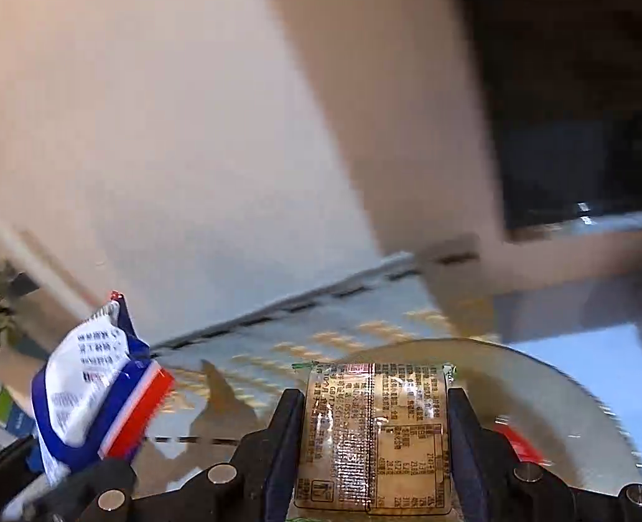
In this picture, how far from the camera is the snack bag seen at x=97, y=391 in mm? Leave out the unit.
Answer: 123
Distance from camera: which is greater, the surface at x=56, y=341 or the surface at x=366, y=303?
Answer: surface at x=56, y=341
